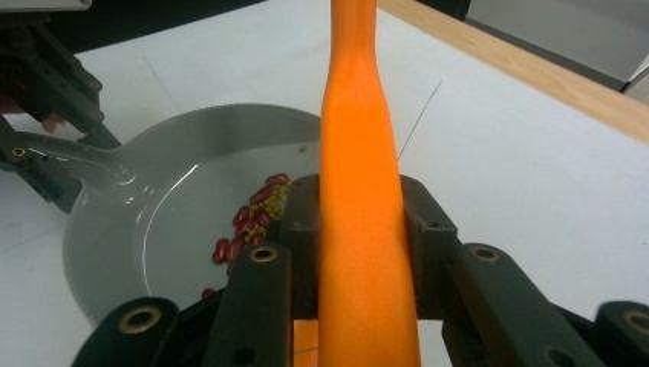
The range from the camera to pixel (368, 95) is 11.6 cm.
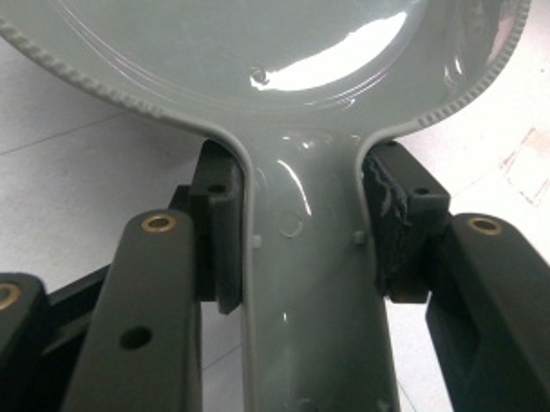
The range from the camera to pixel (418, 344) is 15.1 cm.
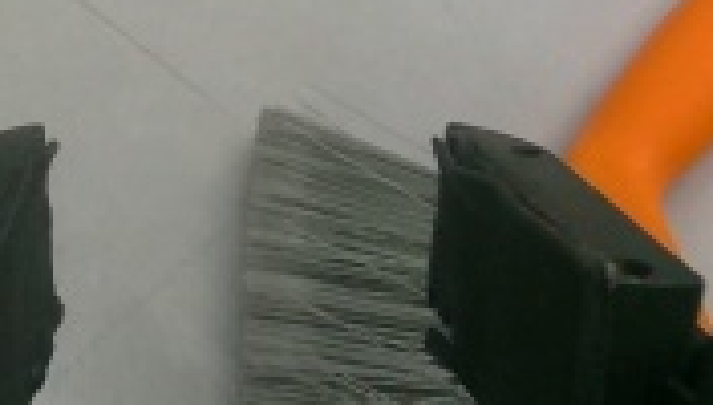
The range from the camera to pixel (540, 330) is 8.4 cm.
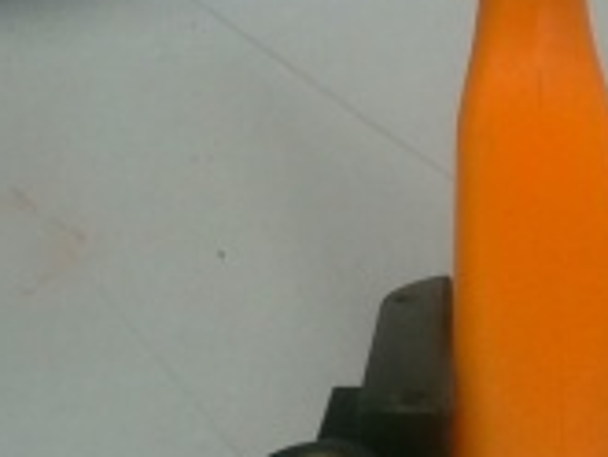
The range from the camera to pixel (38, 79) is 31.7 cm.
